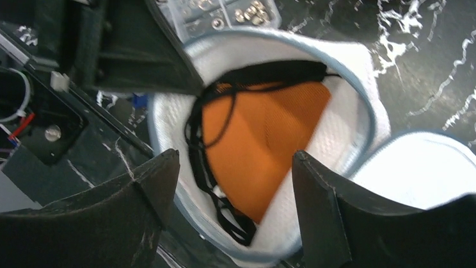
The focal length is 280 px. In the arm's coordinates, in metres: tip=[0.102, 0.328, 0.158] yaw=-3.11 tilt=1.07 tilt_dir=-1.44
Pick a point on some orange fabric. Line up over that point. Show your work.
Orange fabric: at (248, 152)
Where the gripper would land: (256, 163)
Offset right in the picture ≈ -0.007 m
Offset up in the picture ≈ 0.009 m
Picture right, in the arm's axes = (cos(yaw), sin(yaw)) = (cos(-3.11), sin(-3.11)) = (-1.000, -0.032)
Picture up, in the arm's axes = (-sin(yaw), cos(yaw)) = (0.032, -1.000)
Move = offset right × picture right + offset up × picture up = -0.007 × (-1.000, -0.032) + 0.009 × (0.032, -1.000) = (0.007, -0.009) m
New position = tip + move = (0.102, 0.328) + (0.007, -0.009) = (0.109, 0.319) m
Length of the move = √(0.007² + (-0.009)²) = 0.011 m
Lined up already (within 0.02 m)? 0.011 < 0.02, so yes
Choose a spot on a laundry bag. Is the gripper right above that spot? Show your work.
Laundry bag: at (242, 49)
Where the gripper would land: (256, 163)
Offset right in the picture ≈ -0.001 m
Offset up in the picture ≈ 0.077 m
Picture right, in the arm's axes = (cos(yaw), sin(yaw)) = (cos(-3.11), sin(-3.11)) = (-1.000, -0.032)
Picture up, in the arm's axes = (-sin(yaw), cos(yaw)) = (0.032, -1.000)
Move = offset right × picture right + offset up × picture up = -0.001 × (-1.000, -0.032) + 0.077 × (0.032, -1.000) = (0.003, -0.077) m
New position = tip + move = (0.102, 0.328) + (0.003, -0.077) = (0.105, 0.251) m
Length of the move = √(0.003² + (-0.077)²) = 0.077 m
Lined up (within 0.02 m)? 0.077 ≥ 0.02, so no
